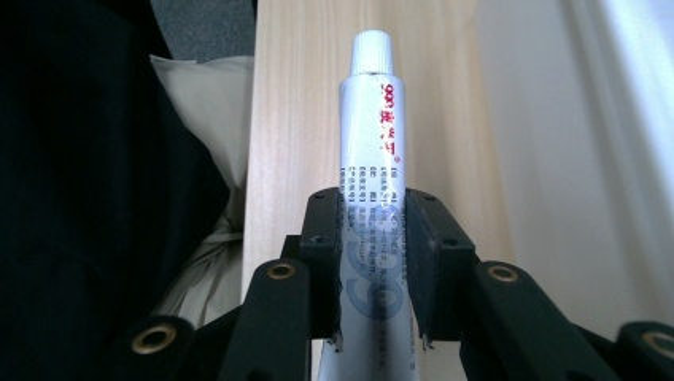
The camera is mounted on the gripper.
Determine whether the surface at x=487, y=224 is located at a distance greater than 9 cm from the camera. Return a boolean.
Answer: true
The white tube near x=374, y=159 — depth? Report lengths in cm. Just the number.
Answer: 10.2
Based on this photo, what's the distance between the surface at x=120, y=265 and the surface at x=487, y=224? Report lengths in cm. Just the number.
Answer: 25.6
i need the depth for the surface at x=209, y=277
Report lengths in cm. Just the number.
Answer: 31.2
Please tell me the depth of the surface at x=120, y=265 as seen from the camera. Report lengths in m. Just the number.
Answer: 0.253
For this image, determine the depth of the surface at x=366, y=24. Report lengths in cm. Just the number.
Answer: 25.4
